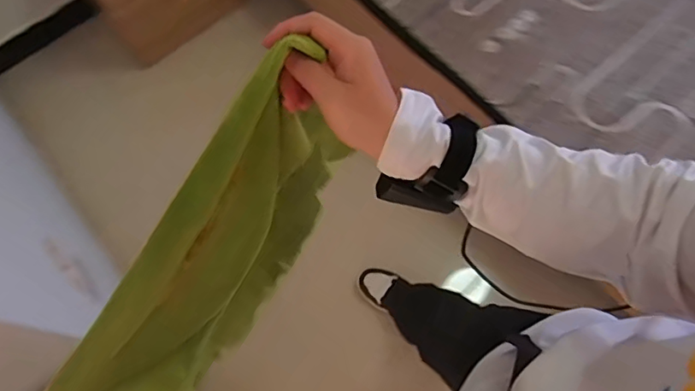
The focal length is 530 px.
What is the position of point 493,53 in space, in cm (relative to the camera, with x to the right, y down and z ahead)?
(32.2, -31.5, 119.0)

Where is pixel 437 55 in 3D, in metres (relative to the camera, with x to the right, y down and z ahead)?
(0.198, -0.313, 1.190)

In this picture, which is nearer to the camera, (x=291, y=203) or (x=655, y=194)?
(x=655, y=194)

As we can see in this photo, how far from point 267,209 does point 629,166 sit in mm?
291

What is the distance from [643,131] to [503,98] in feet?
0.94

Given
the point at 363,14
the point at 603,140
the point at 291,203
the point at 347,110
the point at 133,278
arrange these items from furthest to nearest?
the point at 363,14 > the point at 603,140 > the point at 291,203 > the point at 347,110 > the point at 133,278

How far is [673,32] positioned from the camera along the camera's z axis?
1183 mm

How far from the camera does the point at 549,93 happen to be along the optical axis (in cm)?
115.3

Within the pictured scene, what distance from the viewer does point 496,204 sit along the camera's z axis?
42.1cm

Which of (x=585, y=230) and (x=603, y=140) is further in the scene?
(x=603, y=140)

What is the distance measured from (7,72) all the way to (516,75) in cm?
159.5

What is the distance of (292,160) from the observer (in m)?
0.49

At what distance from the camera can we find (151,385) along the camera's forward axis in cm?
42.1

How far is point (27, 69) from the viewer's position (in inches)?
67.92

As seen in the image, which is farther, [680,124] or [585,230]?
[680,124]

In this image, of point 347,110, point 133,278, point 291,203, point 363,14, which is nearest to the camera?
point 133,278

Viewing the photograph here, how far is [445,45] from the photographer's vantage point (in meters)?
1.19

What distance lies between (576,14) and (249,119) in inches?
42.94

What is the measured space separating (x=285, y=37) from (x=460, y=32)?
2.988ft

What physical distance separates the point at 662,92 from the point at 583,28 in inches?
8.71

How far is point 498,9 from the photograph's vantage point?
121.0cm

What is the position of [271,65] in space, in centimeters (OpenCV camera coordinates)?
(-5.4, -9.3, 37.8)

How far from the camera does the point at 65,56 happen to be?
5.685ft
